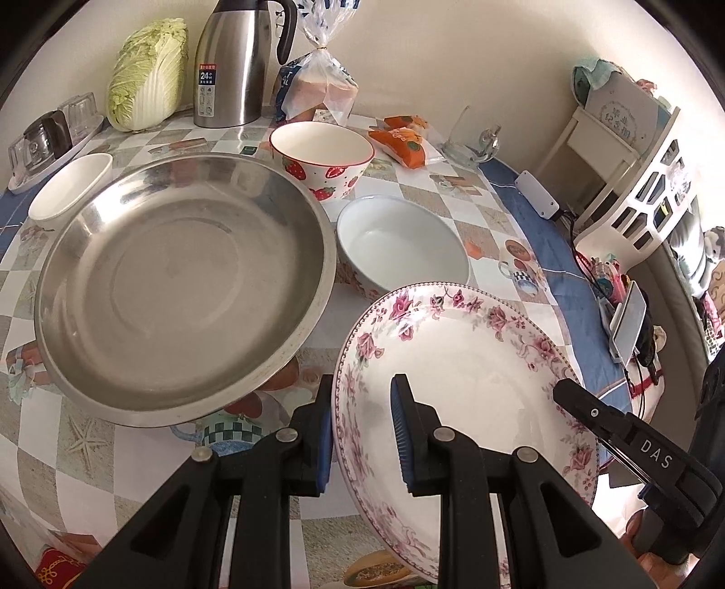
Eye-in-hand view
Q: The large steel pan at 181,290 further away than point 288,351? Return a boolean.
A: true
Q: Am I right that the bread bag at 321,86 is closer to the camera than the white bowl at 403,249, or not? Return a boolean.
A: false
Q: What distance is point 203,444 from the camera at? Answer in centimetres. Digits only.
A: 14
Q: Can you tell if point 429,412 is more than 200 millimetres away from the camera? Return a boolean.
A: false
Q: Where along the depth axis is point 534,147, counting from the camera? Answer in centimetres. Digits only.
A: 55
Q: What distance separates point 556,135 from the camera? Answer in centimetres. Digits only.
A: 51
